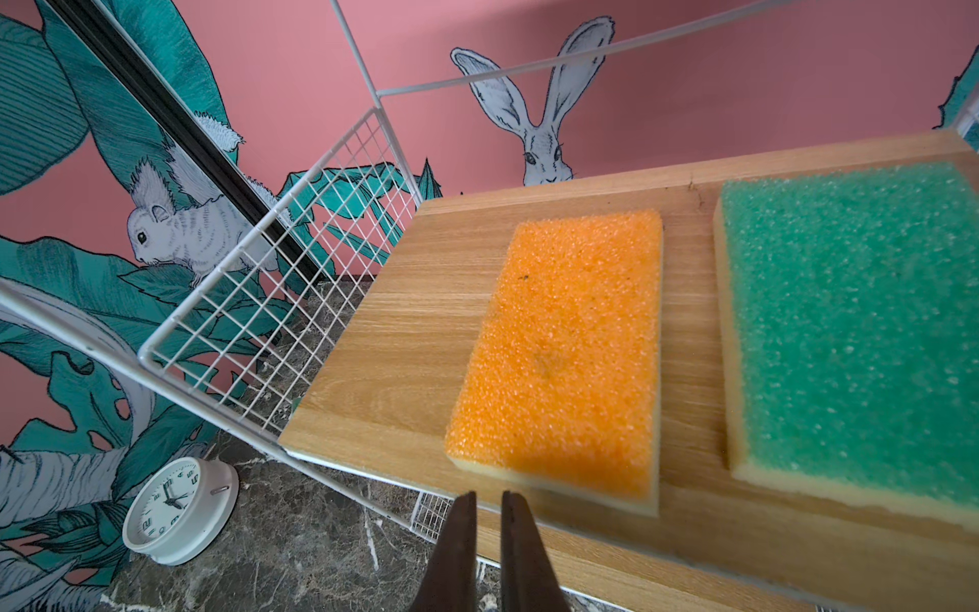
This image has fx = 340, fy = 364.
1. How wide is the orange sponge at <571, 350>, for grasping purposes (centimetres)? Number only.
6.7
2. Estimate the real-world distance between the green sponge at <858, 328> and the orange sponge at <571, 350>. In centimetres, please. Number only.
8.1
3. Depth estimate for the small white clock at <177, 508>, please. In centimetres, please. Number only.
42.3
4. How much length does the orange sponge at <571, 350> have (centimetres)? Number only.
11.4
